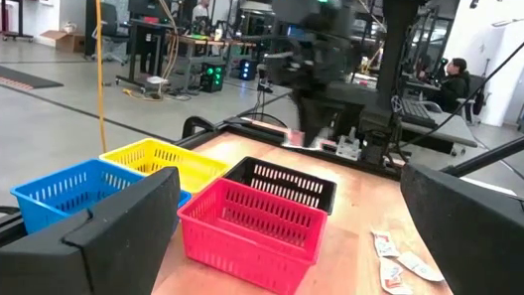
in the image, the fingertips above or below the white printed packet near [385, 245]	above
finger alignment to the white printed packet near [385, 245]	right: 16.8 centimeters and down: 26.7 centimeters
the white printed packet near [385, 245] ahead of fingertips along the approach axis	26.8 centimeters
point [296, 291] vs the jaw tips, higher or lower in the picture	lower
